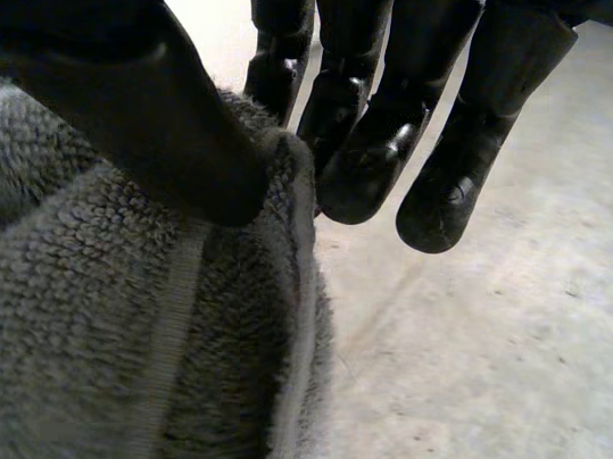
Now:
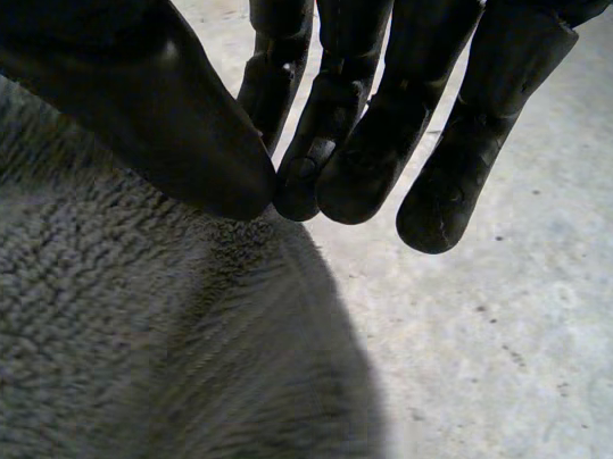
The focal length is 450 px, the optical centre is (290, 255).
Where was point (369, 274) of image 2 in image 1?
[600, 428]
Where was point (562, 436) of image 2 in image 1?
out of view
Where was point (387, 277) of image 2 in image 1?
out of view
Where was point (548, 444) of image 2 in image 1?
out of view
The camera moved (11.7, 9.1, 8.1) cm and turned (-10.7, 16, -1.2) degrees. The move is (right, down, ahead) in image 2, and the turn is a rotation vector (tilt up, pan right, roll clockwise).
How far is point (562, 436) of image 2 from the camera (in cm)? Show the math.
Match in image 1: out of view, so can't triangulate
Estimated depth ~ 57.3 cm
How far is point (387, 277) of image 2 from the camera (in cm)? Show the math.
Match in image 1: out of view, so can't triangulate
Estimated depth ~ 65.3 cm
